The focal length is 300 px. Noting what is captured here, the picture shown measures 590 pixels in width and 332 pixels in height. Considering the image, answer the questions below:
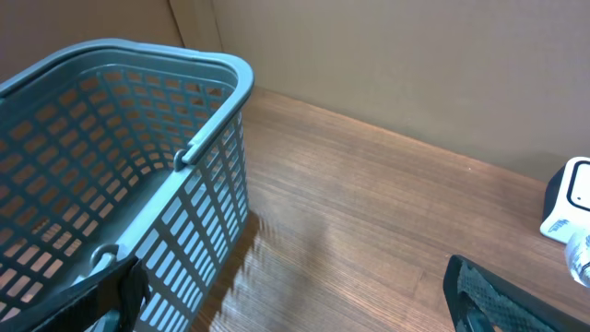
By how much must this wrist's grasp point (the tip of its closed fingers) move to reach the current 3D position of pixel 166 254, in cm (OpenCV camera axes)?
(-12.4, 5.0, 19.2)

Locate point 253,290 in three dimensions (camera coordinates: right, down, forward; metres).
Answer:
(-0.065, 0.189, 0.458)

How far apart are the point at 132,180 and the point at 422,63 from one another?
0.578m

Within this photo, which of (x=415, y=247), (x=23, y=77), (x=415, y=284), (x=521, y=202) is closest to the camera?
(x=23, y=77)

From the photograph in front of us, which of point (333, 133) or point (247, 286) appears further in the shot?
point (333, 133)

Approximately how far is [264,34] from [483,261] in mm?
633

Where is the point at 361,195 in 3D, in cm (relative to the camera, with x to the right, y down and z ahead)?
(12.5, 5.5, 56.3)

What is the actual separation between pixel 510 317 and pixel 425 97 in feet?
1.954

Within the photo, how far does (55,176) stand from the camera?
0.421 m

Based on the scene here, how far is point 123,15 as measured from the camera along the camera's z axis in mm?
556

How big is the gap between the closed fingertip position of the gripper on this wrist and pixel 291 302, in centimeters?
38.6

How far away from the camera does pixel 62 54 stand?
403 millimetres

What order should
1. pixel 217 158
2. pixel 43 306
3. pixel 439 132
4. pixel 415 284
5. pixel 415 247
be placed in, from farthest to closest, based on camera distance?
pixel 439 132 → pixel 415 247 → pixel 415 284 → pixel 217 158 → pixel 43 306

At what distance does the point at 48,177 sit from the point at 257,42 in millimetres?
512

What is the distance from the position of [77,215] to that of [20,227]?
7.2 centimetres

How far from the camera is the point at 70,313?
66 mm

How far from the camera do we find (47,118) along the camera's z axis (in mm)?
397

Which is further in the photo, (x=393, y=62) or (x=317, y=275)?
(x=393, y=62)

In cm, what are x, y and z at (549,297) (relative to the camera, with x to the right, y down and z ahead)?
(36.7, 18.8, 42.6)

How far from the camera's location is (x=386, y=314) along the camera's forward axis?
1.393 feet

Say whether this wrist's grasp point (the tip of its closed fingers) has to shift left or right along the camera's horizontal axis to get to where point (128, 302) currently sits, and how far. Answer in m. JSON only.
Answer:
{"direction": "left", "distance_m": 0.048}

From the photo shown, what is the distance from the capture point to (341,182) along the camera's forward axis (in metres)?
0.587

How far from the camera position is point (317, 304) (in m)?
0.438

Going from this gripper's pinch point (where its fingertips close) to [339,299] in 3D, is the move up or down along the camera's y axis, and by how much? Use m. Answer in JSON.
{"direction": "down", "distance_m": 0.162}

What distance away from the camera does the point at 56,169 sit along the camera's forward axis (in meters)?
0.420

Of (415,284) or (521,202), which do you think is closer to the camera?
(415,284)

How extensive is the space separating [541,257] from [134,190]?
694mm
